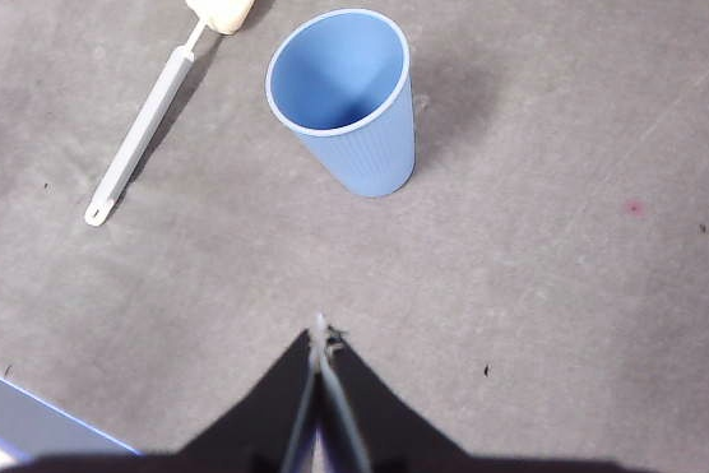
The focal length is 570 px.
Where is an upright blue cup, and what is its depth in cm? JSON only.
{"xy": [350, 101], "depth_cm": 39.4}
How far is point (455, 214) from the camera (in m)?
0.380
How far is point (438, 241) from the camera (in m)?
0.376
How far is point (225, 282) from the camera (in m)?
0.411
